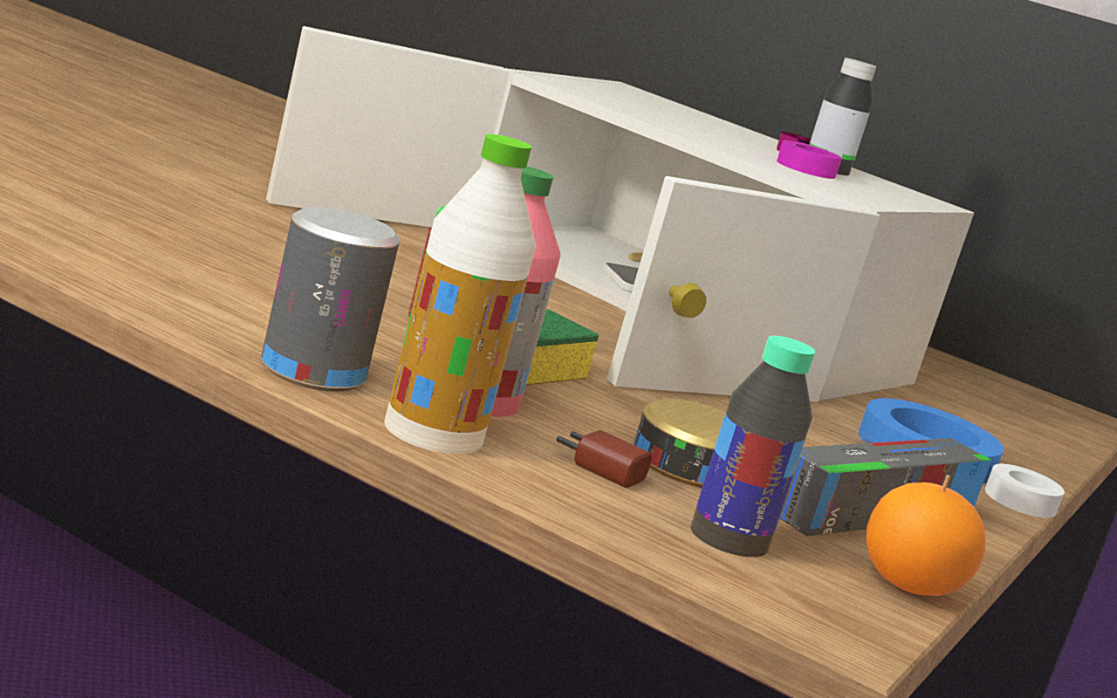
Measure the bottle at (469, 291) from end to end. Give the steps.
Actual size ≈ 20.6 cm
Edges: (430, 450), (508, 137)
Size in pixels = √((508 − 430)² + (450 − 137)²) = 323 px
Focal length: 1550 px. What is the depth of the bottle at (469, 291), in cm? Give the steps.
Distance = focal length × actual size / size in pixels = 1550 × 20.6 / 323 = 98.9 cm
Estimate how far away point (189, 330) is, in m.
1.09
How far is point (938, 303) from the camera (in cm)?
145.5
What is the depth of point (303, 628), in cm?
213.0
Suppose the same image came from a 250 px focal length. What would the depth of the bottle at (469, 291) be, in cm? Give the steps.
Distance = focal length × actual size / size in pixels = 250 × 20.6 / 323 = 15.9 cm
